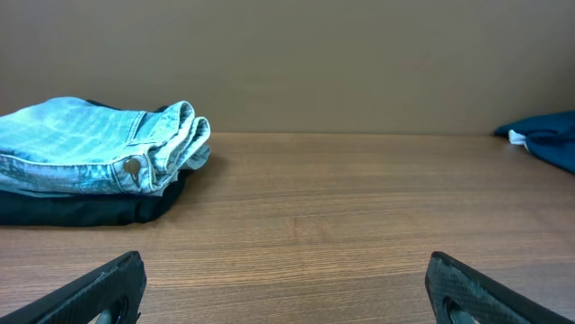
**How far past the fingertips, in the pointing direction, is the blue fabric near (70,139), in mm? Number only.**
304

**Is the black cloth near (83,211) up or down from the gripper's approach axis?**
down

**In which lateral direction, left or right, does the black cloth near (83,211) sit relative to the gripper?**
left

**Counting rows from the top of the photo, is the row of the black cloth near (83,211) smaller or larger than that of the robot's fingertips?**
smaller

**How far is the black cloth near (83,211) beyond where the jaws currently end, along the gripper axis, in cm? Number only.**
20.2

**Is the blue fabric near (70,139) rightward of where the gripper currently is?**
no

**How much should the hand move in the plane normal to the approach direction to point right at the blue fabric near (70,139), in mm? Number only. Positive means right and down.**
[-303, 76]

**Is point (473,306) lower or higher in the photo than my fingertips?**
lower

